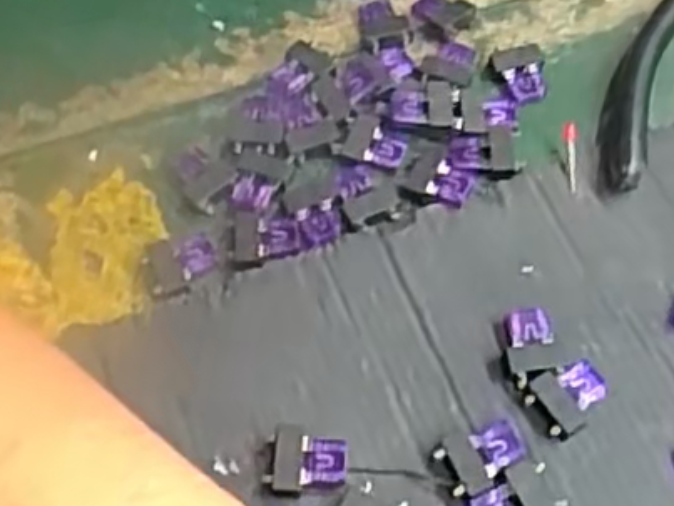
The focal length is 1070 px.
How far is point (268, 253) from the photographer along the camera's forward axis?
1.000 ft

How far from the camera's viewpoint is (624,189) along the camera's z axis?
305mm

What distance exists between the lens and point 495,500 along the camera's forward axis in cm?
26.6

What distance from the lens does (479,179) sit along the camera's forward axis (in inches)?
12.30

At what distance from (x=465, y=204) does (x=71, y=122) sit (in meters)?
0.126

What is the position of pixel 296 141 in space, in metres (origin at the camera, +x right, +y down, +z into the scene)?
(-0.012, -0.034, 0.319)

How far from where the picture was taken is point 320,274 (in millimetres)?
300

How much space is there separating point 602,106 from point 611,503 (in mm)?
121

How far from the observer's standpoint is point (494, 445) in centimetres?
27.3

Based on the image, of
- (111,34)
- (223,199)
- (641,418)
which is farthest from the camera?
(111,34)

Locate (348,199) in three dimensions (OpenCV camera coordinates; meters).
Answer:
(0.003, -0.016, 0.309)

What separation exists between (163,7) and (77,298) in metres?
0.110

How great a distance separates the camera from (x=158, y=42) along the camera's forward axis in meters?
0.349

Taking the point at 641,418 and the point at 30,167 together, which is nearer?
the point at 641,418

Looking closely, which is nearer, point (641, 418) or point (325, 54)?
point (641, 418)

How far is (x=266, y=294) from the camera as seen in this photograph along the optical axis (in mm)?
300

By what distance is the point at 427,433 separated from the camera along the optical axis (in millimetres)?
277

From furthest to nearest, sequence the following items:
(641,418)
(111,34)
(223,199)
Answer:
1. (111,34)
2. (223,199)
3. (641,418)

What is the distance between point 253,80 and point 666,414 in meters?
0.159

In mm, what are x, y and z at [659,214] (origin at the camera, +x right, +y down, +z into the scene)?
(92, -11, 302)

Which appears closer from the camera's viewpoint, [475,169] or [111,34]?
[475,169]

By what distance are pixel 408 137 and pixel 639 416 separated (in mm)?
104

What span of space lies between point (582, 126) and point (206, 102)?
11.7cm
